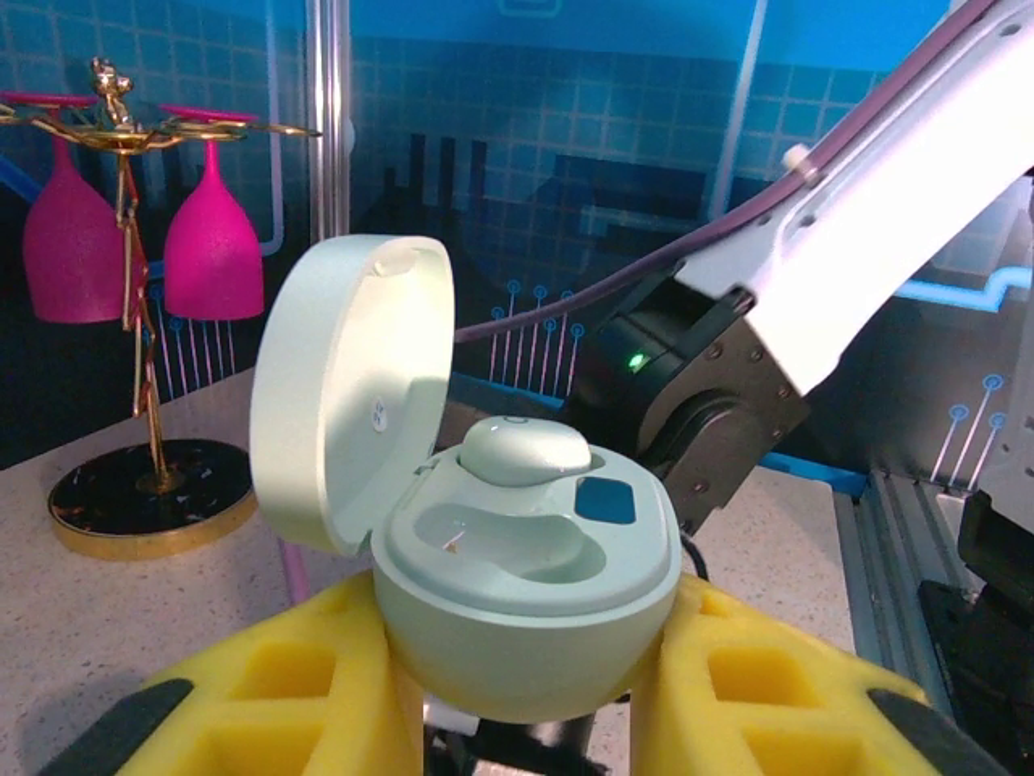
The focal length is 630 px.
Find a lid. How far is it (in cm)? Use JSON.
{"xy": [353, 364], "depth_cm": 9.0}
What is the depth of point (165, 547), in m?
0.465
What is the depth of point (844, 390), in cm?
69.6
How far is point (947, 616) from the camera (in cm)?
48.2
